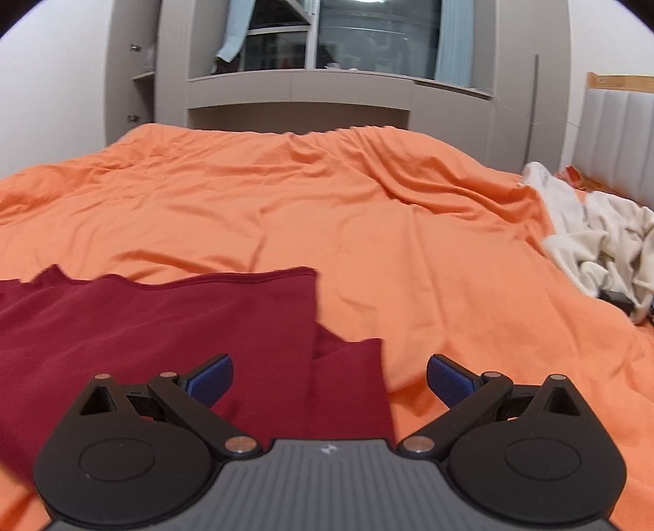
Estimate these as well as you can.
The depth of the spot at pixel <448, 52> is 1.51 m.
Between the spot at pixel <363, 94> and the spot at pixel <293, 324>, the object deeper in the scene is the spot at pixel <363, 94>.
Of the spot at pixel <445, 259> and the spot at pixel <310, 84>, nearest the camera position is the spot at pixel <445, 259>.
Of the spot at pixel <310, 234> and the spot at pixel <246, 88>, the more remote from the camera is the spot at pixel <246, 88>.
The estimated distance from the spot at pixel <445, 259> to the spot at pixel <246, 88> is 1.69 m.
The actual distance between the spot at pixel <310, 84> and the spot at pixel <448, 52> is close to 1.05 m.
